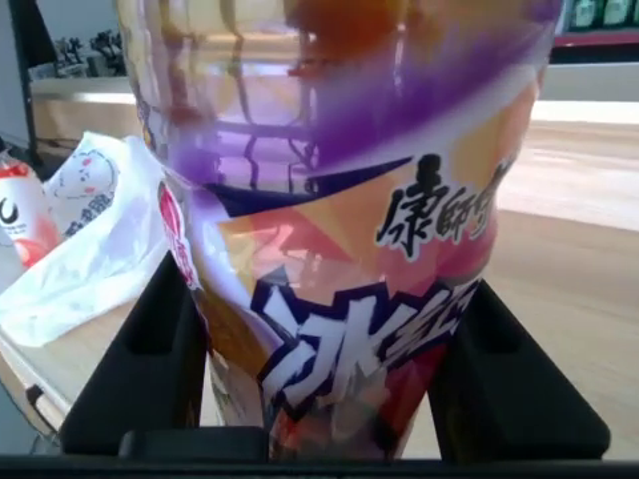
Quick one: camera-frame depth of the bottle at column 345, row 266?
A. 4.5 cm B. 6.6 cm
B
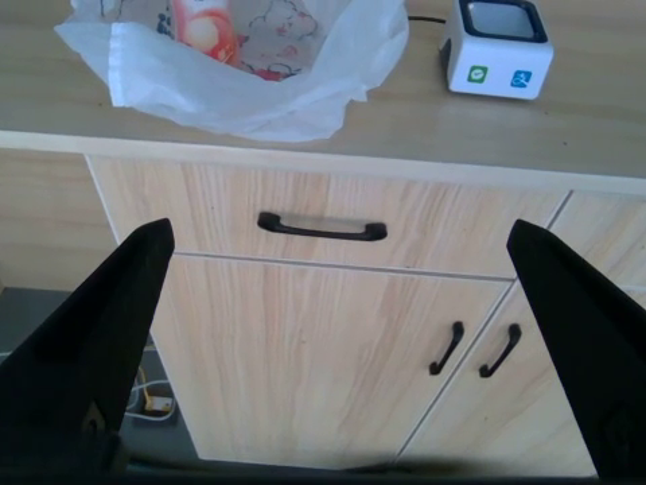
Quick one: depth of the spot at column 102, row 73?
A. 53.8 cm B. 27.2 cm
B
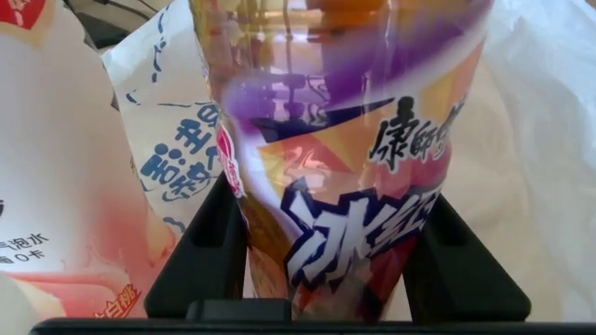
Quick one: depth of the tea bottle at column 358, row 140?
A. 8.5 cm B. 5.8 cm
B
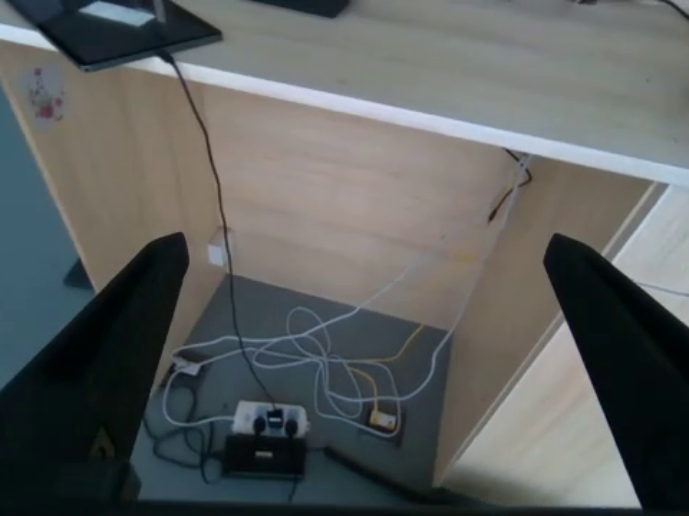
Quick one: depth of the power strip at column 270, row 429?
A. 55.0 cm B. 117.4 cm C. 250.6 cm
B
